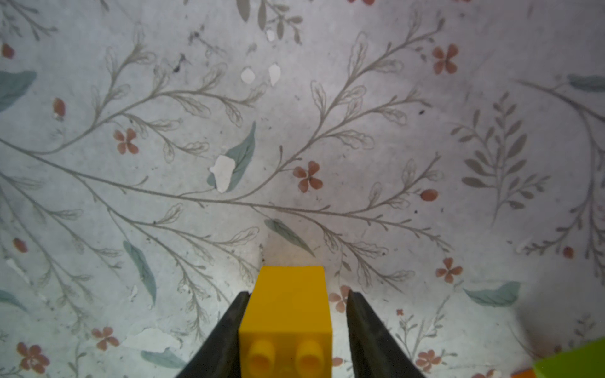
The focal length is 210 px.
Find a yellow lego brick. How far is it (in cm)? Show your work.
Pixel: (286, 324)
Endpoints: (241, 322), (330, 322)
Span in the image = 330 − 241 = 89 px
True span ≈ 3.1 cm
Depth = focal length × true span / span in the image = 210 × 3.1 / 89 = 7.3 cm
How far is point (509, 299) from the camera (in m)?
0.109
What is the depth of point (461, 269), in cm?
10.7
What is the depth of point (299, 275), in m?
0.101
